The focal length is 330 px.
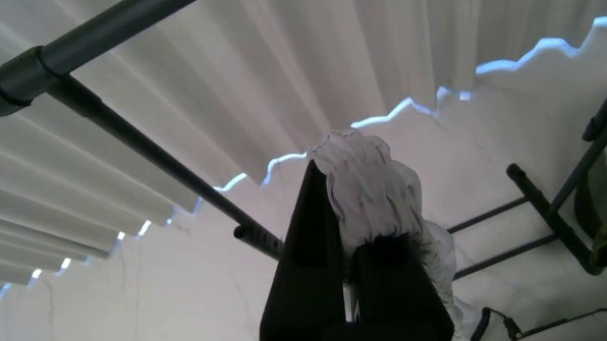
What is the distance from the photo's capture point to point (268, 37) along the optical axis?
1030mm

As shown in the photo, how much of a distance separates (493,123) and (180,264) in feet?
4.762

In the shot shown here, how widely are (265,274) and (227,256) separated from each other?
0.209 metres

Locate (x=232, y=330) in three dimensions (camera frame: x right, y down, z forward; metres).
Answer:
(-0.271, 0.615, 1.260)

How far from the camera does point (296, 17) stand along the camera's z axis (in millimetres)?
997

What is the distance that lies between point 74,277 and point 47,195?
1.924ft

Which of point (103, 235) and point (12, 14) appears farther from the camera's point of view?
point (103, 235)

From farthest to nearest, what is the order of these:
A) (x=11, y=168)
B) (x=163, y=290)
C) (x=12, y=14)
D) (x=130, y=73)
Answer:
(x=163, y=290) → (x=11, y=168) → (x=130, y=73) → (x=12, y=14)

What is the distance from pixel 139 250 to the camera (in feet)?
5.280

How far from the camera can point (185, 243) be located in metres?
1.534

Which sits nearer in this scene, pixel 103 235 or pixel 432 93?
pixel 432 93

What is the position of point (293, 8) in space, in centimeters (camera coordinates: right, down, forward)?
(-2.8, -47.7, 97.1)

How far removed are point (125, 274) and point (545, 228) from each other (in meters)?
1.737

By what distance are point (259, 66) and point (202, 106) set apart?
0.252 meters

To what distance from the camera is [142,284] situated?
59.40 inches

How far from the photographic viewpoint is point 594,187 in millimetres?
894

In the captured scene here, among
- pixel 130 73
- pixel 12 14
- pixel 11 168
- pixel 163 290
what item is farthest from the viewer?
pixel 163 290

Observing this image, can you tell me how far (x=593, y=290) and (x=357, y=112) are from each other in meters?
0.978

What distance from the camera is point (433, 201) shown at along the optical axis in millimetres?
1223

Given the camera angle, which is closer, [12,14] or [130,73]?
[12,14]

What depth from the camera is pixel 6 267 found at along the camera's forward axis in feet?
5.260

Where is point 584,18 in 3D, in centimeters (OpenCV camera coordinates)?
(105.0, -56.9, 122.0)

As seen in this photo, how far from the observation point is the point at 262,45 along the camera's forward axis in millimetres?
1053
